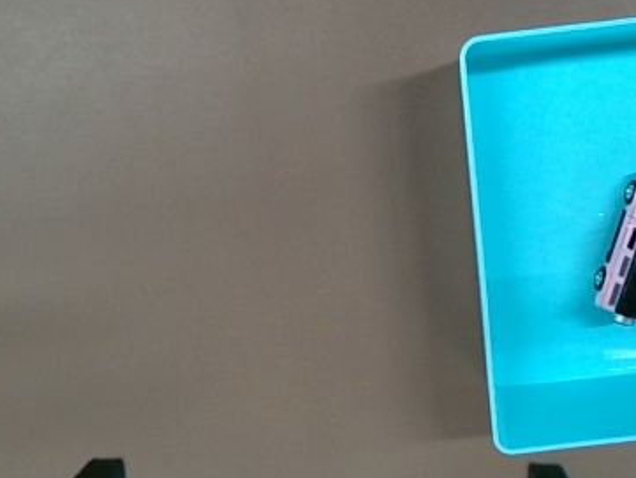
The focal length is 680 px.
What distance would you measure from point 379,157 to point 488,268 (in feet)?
0.436

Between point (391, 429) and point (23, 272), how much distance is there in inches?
13.91

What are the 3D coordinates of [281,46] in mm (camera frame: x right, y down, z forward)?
(-29, -155, 554)

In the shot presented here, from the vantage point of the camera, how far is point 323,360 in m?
0.605

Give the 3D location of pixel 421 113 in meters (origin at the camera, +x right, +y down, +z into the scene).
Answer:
(0.085, -0.102, 0.552)

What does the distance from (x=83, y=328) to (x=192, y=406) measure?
11.9 centimetres

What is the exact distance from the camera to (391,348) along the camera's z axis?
596 mm

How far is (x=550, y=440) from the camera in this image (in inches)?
19.74

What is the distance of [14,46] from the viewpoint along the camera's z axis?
1.898 ft

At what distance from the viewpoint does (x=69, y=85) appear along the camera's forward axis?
0.580m

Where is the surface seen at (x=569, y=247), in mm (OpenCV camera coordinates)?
(214, 8, 562)

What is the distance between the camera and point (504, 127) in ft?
1.790

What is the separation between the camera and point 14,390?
64.5 centimetres

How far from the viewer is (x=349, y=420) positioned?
2.016ft

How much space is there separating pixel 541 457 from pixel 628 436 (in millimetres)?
124

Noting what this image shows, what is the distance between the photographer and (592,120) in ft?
1.763

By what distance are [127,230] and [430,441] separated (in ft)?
1.068

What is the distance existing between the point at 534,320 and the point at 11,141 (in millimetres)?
471
